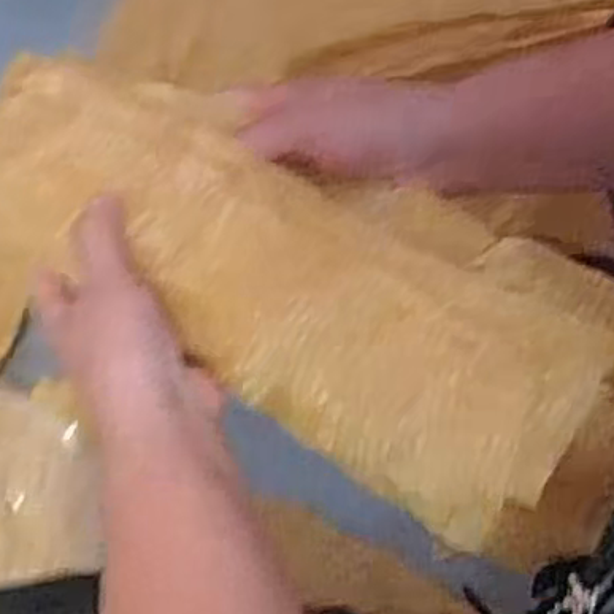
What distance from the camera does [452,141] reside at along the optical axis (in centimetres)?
42.8

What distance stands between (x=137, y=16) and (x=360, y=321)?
2.468ft

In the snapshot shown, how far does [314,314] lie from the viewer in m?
0.408

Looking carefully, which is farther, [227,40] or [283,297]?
[227,40]

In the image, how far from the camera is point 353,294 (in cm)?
40.7

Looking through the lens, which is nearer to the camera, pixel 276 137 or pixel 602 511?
pixel 602 511

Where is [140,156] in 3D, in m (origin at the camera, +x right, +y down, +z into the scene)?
(-0.077, -0.070, 0.442)

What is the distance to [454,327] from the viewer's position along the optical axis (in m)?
0.398

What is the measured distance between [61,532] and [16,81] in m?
0.455

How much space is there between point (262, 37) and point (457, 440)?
2.582 ft

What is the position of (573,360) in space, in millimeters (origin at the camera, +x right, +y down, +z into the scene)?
(114, 23, 391)

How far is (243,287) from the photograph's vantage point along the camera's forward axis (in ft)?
1.365

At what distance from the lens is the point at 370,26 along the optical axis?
109.4cm

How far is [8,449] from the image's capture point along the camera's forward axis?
2.493ft

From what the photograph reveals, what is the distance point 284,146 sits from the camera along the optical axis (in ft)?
1.426

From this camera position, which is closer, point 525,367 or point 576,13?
point 525,367

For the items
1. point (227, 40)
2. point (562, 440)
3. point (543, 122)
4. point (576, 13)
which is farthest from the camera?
point (227, 40)

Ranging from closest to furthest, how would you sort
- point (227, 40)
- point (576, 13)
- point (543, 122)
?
point (543, 122), point (576, 13), point (227, 40)

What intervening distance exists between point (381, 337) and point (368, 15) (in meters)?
0.777

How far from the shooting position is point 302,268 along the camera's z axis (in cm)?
41.4

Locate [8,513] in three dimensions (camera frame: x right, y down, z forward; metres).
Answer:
(-0.249, 0.173, 0.778)

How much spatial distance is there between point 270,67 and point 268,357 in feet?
2.410

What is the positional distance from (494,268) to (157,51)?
28.45 inches
